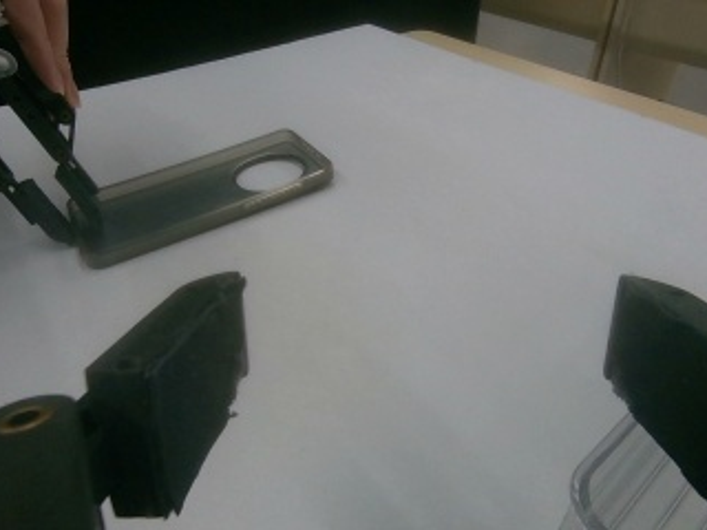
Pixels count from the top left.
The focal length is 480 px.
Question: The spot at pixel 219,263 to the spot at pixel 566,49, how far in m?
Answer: ~2.082 m

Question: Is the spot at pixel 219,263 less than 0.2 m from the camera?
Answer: no

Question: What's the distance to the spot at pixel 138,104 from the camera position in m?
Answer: ~0.464 m

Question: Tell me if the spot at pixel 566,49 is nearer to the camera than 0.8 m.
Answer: no

